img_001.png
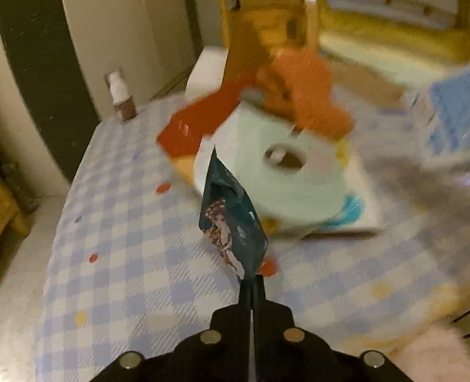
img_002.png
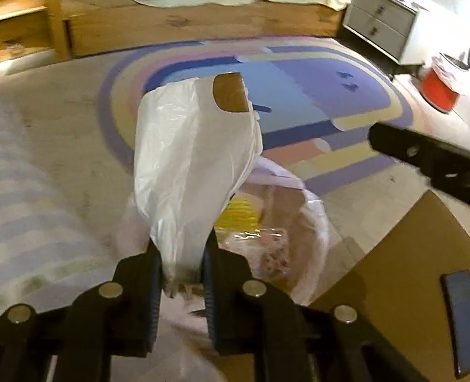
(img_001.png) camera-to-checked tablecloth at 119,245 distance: 19.0 cm
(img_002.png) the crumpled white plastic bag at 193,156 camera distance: 11.5 cm
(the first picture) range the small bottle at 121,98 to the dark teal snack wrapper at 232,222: 34.4 cm
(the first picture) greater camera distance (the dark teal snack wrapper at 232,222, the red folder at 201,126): The red folder
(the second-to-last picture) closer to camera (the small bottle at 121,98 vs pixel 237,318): Pixel 237,318
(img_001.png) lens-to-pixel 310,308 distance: 13.0 cm
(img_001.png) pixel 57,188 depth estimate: 101.4 cm
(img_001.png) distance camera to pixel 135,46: 136.7 cm
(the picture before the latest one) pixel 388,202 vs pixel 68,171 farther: Pixel 68,171
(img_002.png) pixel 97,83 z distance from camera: 94.7 cm
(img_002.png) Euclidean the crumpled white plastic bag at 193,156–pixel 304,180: 73.6 cm
